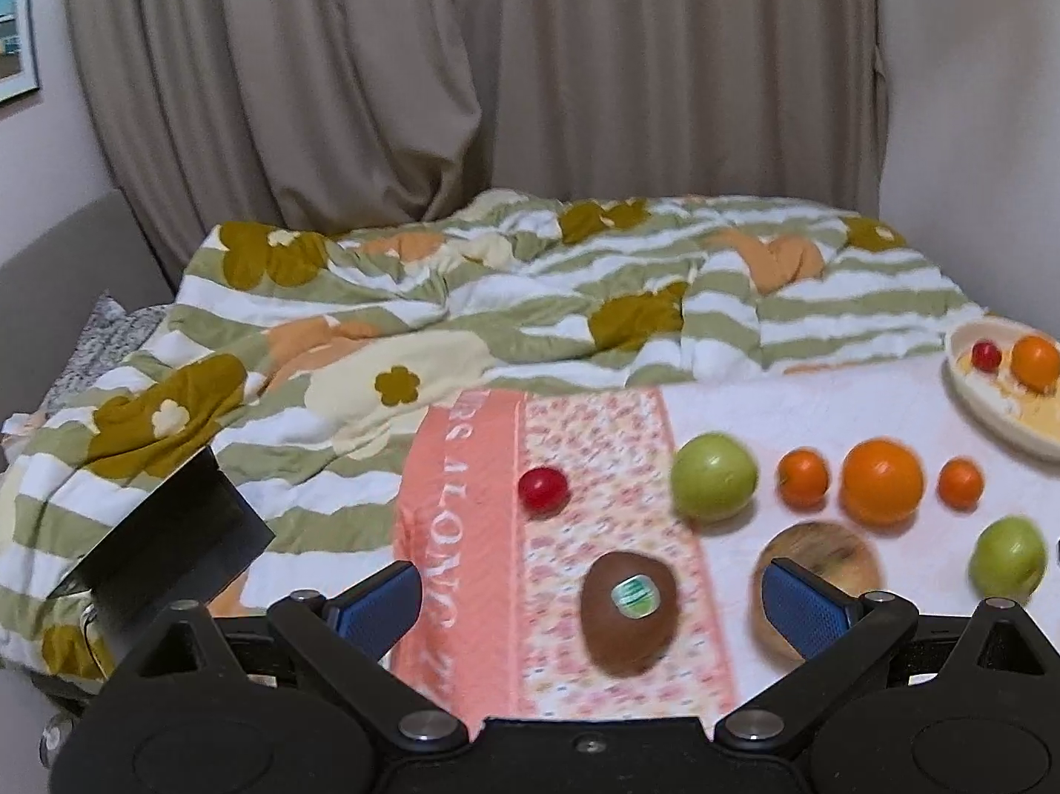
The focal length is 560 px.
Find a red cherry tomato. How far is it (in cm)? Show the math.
Position in the image: (543, 489)
Opposite edges: (538, 467), (549, 517)
Size in the image = sqrt((549 - 538)^2 + (517 - 467)^2) = 51 px
Physical size: about 3.3 cm
Depth = focal length * physical size / size in the image = 560 * 3.3 / 51 = 36.2 cm
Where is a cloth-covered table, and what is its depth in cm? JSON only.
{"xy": [742, 399], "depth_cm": 43.9}
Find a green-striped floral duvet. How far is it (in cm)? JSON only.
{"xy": [519, 310], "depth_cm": 90.9}
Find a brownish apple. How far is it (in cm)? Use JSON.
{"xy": [629, 641], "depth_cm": 26.4}
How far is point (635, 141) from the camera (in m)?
1.344
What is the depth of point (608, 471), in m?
0.390
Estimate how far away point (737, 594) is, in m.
0.309
